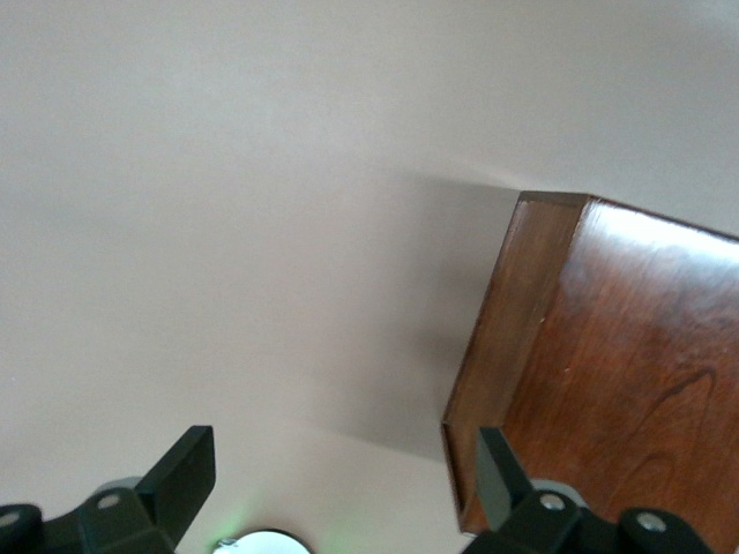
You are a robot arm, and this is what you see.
Check which of the box at [611, 368] and the spot at [379, 59] is farther from the camera.
spot at [379, 59]
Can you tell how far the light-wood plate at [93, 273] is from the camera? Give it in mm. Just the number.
no light-wood plate visible
